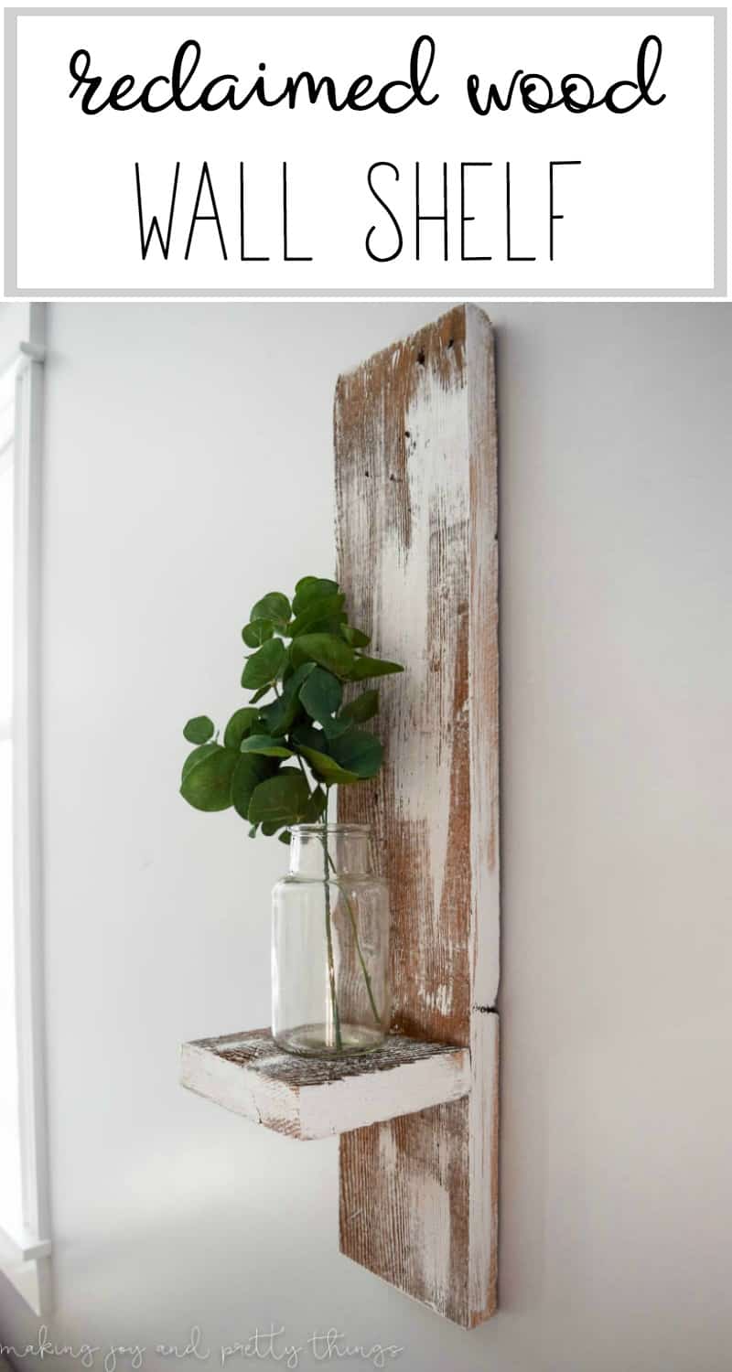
Please give distance of the vertical wood plank at (432, 787) from the wooden shelf ledge at (321, 1081).
(A) 0.223 meters
(B) 0.823 meters
(C) 1.580 meters
(D) 0.429 meters
A
quick q: the wooden shelf ledge under 2 meters from the cam?
(A) No
(B) Yes
B
Tell me how far into the scene the faux greenery sits, measured from the camera.
(A) 0.993 meters
(B) 0.498 meters
(C) 0.250 meters
(D) 1.981 meters
A
